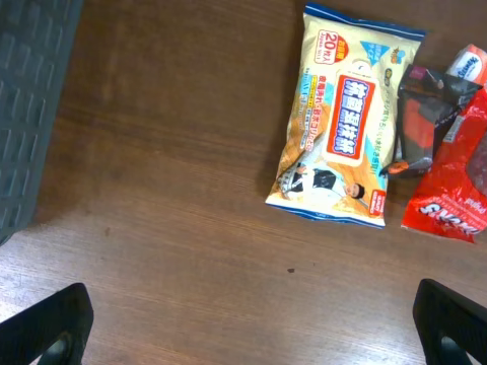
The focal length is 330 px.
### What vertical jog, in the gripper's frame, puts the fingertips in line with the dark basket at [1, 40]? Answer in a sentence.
The up/down move of the end effector in its own frame that lines it up with the dark basket at [1, 40] is 0.061 meters up.

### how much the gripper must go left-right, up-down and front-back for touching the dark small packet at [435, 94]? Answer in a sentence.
0.197 meters to the right, 0.002 meters up and 0.294 meters forward to get there.

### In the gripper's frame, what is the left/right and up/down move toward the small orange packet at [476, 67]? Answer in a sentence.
The in-plane displacement from the gripper axis to the small orange packet at [476, 67] amounts to 0.241 meters to the right and 0.029 meters up.

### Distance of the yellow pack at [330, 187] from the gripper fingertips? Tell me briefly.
Approximately 0.268 meters.

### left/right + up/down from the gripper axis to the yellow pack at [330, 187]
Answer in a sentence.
The in-plane displacement from the gripper axis to the yellow pack at [330, 187] amounts to 0.079 meters to the right and 0.085 meters down.

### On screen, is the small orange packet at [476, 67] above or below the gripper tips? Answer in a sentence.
In the photo, the small orange packet at [476, 67] is above the gripper tips.

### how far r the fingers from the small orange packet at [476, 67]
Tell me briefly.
Roughly 0.391 meters.

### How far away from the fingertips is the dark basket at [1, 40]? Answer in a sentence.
The dark basket is 0.287 meters away.

